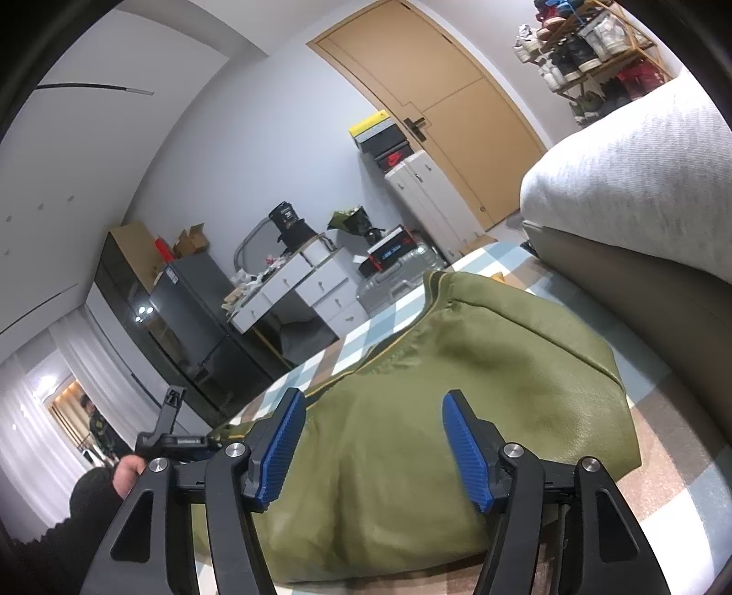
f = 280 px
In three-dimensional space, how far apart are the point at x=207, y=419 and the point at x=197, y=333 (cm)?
114.2 centimeters
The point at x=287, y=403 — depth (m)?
0.100 meters
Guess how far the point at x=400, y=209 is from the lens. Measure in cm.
188.0 centimeters
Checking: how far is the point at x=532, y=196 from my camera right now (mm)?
187 millimeters
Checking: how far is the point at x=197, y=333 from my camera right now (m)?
1.909 meters
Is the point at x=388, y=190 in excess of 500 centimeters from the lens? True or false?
false
